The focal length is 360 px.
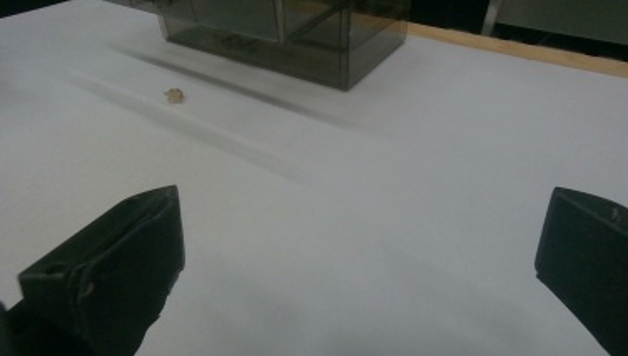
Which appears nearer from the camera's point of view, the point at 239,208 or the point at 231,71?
the point at 239,208

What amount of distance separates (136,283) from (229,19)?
0.203 meters

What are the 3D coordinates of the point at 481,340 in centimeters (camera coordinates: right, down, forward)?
(7.2, 6.9, 15.2)

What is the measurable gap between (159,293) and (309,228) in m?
0.128

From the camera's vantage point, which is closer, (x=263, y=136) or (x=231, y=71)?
(x=263, y=136)

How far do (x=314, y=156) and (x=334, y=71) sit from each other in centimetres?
9.5

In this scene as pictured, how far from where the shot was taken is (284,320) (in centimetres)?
16.1

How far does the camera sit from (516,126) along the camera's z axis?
0.270m

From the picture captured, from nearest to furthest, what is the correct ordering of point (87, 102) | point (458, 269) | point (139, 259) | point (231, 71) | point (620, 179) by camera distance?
point (139, 259)
point (458, 269)
point (620, 179)
point (87, 102)
point (231, 71)

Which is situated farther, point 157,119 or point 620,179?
point 157,119

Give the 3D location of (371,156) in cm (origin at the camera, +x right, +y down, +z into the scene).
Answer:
(3.9, -1.5, 24.6)

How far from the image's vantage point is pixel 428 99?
0.300 metres

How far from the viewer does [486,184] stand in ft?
0.733

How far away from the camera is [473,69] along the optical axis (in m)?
0.340

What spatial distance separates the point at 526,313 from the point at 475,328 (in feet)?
0.087

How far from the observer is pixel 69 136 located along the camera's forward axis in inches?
10.58

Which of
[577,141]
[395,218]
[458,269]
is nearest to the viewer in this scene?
[458,269]

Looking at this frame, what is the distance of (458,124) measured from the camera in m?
0.272

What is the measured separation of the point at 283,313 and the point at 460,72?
27.8 centimetres

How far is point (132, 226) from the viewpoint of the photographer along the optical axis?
68 millimetres

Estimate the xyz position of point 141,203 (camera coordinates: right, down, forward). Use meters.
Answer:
(-0.036, 0.005, 0.076)

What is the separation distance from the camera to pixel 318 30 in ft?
0.948

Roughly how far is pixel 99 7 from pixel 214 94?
310 mm
